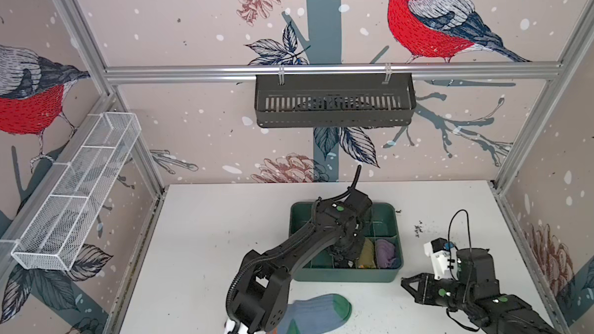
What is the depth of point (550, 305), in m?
0.99
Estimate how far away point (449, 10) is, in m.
0.86
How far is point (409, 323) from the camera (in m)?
0.92
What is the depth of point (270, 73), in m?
0.94
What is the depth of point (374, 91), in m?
0.97
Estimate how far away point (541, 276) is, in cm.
105.3
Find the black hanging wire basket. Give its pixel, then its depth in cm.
(296, 104), 107.3 cm
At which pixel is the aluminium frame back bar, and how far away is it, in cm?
(550, 73), 91.9 cm
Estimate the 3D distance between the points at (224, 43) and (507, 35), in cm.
70.9
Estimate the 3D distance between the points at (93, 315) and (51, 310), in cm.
13.9
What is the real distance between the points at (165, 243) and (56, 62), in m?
0.53
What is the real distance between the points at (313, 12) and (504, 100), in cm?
59.7
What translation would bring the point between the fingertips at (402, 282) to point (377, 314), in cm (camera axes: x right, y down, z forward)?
-4.7, 9.7, 7.4
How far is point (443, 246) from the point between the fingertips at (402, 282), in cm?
13.8
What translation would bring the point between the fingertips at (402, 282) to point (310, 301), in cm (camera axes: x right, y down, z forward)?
-22.0, 6.6, 9.1
